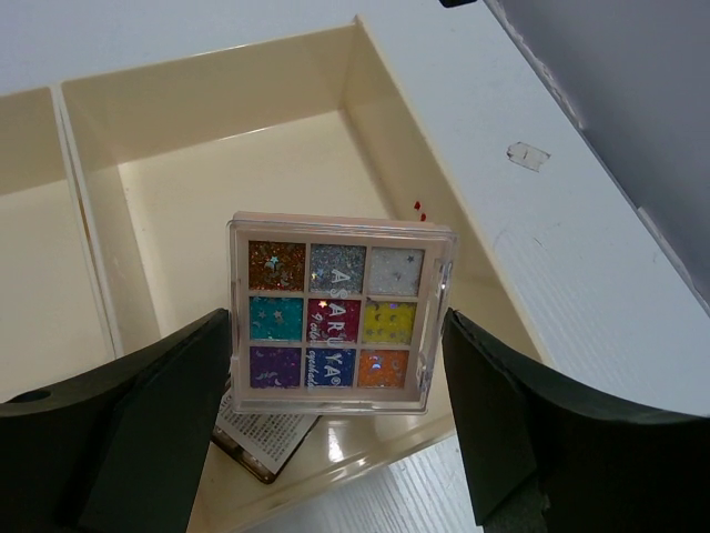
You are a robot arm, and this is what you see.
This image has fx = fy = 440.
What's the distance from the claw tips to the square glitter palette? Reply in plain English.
The square glitter palette sits 0.5in from the gripper's fingertips.
